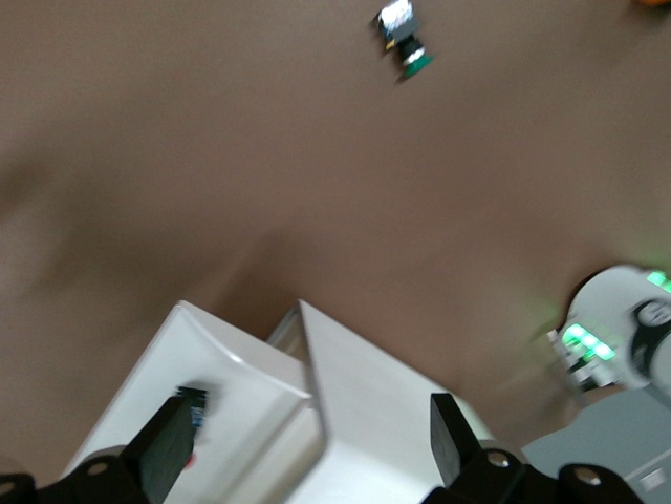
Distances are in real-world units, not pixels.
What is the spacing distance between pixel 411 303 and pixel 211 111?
15.08 inches

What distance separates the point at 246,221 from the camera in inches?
20.92

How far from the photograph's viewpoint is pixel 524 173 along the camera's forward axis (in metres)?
0.575

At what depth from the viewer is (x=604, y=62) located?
0.538 metres

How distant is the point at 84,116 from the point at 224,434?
1.291 ft

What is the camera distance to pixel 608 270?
0.655 m

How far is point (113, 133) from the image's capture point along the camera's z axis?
469mm

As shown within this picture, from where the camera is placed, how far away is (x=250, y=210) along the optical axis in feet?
1.729

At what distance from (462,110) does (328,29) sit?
0.198 metres

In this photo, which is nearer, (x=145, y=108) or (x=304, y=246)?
(x=145, y=108)

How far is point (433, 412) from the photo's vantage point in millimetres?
142

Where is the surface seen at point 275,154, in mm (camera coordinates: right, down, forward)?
(-79, -124, 509)

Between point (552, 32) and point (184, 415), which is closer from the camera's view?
point (184, 415)

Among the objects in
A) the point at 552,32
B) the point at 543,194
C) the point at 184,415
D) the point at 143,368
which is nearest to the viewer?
the point at 184,415

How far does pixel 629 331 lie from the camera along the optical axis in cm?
56.3

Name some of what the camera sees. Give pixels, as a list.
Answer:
- drawer [211, 348]

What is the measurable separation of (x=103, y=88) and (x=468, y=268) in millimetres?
530

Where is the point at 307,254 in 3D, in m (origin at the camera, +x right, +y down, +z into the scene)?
(-0.042, 0.001, 0.561)
